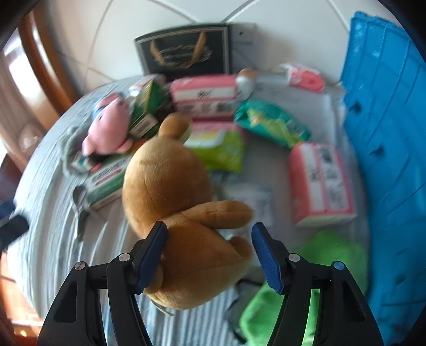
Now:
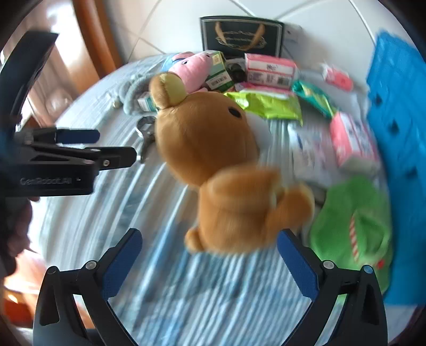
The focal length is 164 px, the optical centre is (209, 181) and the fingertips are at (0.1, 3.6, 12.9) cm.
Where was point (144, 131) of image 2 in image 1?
[79, 204]
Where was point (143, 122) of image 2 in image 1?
[78, 191]
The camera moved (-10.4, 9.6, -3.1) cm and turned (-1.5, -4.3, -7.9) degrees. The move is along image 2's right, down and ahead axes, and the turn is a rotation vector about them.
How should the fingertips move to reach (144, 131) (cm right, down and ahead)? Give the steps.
Same point in image 1: (79, 204)
Lens distortion: too large to triangulate
Estimated depth ≈ 27.0 cm
Right of the camera ≈ -11.9 cm
Down from the camera ≈ -9.1 cm
From the fingertips = (right, down, depth) − fingertips = (-11.9, -9.1, 27.0) − (0.1, 3.6, 12.9) = (-12.0, -12.7, 14.1) cm
Between the fingers? no
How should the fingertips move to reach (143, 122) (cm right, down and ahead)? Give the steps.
Same point in image 1: (78, 191)
Lens distortion: too large to triangulate
Estimated depth ≈ 29.5 cm
Right of the camera ≈ -13.4 cm
Down from the camera ≈ -11.9 cm
From the fingertips = (right, down, depth) − fingertips = (-13.4, -11.9, 29.5) − (0.1, 3.6, 12.9) = (-13.5, -15.5, 16.6) cm
Between the fingers? no
